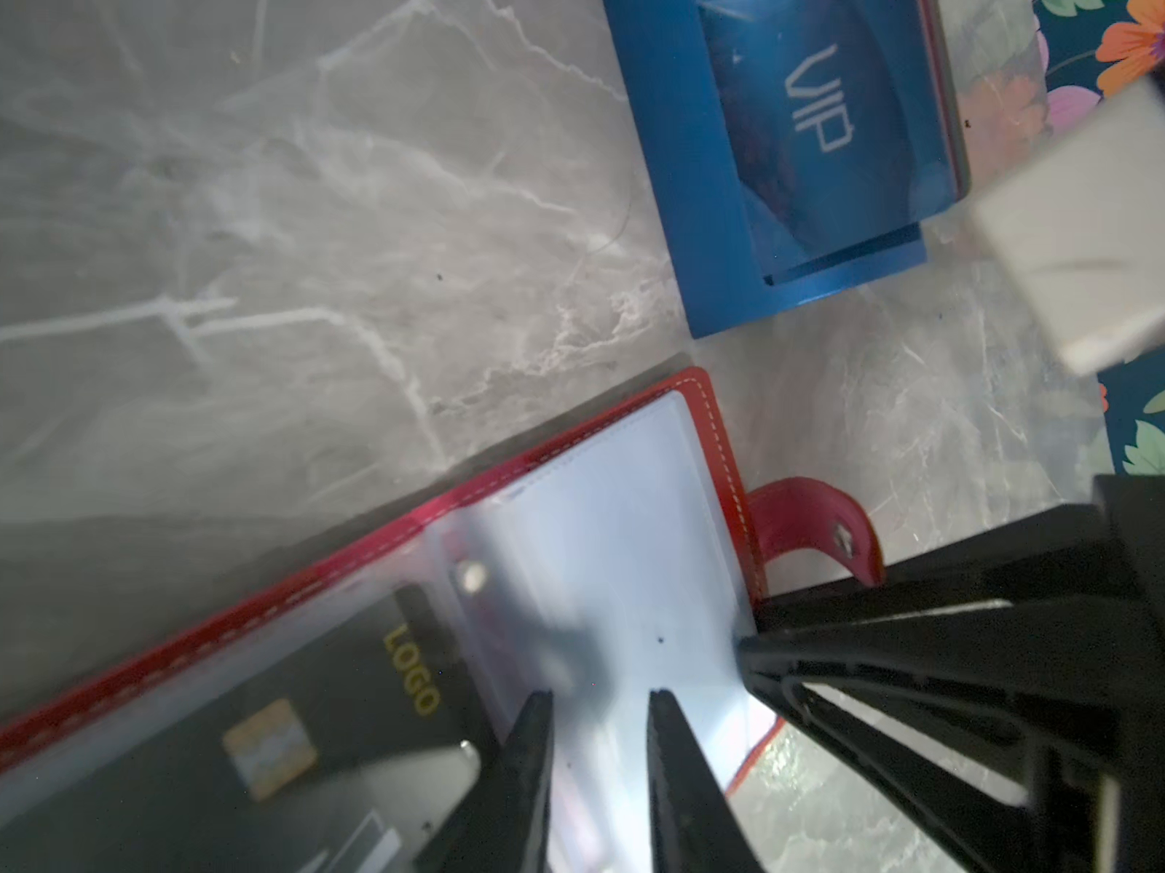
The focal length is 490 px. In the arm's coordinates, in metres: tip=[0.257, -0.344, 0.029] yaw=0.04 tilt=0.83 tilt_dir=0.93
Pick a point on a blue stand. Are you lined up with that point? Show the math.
Blue stand: pixel (683, 190)
Spot straight below the gripper: (567, 702)
Error right in the image ≈ 0.030 m
Error up in the image ≈ 0.118 m
Image right, in the arm's axes = (cos(yaw), sin(yaw)) = (cos(0.04), sin(0.04)) = (0.999, 0.040)
Image up, in the arm's axes = (-sin(yaw), cos(yaw)) = (-0.040, 0.999)
Move = error right · image right + error up · image up = 0.030 · (0.999, 0.040) + 0.118 · (-0.040, 0.999) = (0.025, 0.119) m
Target = tip + move = (0.257, -0.344) + (0.025, 0.119) = (0.282, -0.225) m
Distance to move = √(0.025² + 0.119²) = 0.122 m
Lined up (within 0.02 m)? 0.122 ≥ 0.02, so no
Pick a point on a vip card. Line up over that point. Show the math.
Vip card: pixel (819, 113)
Spot straight below the gripper: (567, 702)
Error right in the image ≈ 0.048 m
Error up in the image ≈ 0.128 m
Image right, in the arm's axes = (cos(yaw), sin(yaw)) = (cos(0.04), sin(0.04)) = (0.999, 0.040)
Image up, in the arm's axes = (-sin(yaw), cos(yaw)) = (-0.040, 0.999)
Move = error right · image right + error up · image up = 0.048 · (0.999, 0.040) + 0.128 · (-0.040, 0.999) = (0.043, 0.130) m
Target = tip + move = (0.257, -0.344) + (0.043, 0.130) = (0.300, -0.214) m
Distance to move = √(0.043² + 0.130²) = 0.137 m
Lined up already (within 0.02 m)? 0.137 ≥ 0.02, so no
